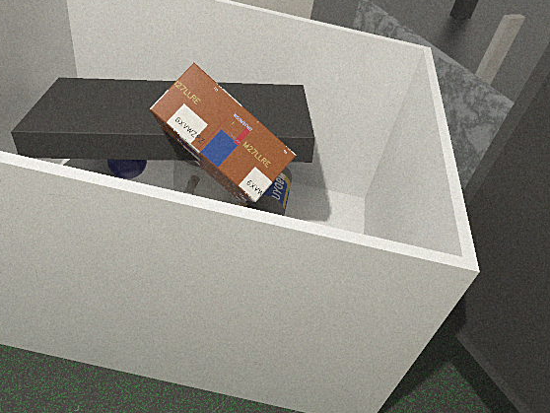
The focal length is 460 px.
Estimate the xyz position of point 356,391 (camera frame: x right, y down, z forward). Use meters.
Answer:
(0.064, 0.146, 0.368)

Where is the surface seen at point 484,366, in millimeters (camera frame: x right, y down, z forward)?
(159, 120, 349)

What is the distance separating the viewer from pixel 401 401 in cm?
42.7

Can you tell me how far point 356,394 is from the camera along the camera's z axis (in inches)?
14.63

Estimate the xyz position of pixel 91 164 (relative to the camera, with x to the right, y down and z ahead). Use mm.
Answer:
(-190, -44, 482)

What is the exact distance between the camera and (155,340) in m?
0.364

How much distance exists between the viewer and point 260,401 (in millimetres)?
407

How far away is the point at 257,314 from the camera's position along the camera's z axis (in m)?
0.318

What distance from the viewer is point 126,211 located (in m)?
0.268

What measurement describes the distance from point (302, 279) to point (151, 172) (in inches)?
14.18

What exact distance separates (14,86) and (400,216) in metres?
0.386

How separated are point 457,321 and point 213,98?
0.828 ft

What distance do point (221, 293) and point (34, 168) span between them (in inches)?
5.30

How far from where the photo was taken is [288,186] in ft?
1.821

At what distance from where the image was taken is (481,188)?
1.010ft

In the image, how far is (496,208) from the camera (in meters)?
0.302
